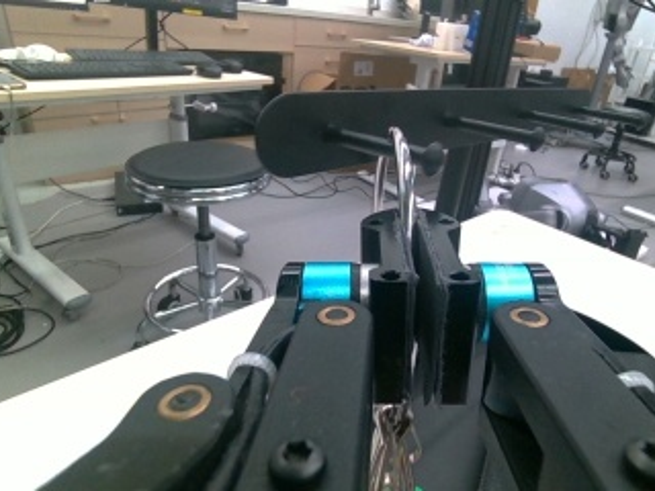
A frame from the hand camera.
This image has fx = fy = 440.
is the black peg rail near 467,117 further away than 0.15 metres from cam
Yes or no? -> Yes.
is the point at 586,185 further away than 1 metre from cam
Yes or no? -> Yes.
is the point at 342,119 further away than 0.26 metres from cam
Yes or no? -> No.
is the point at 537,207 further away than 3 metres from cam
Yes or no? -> No.
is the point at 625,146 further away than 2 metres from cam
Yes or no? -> Yes.
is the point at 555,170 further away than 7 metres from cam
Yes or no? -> No.
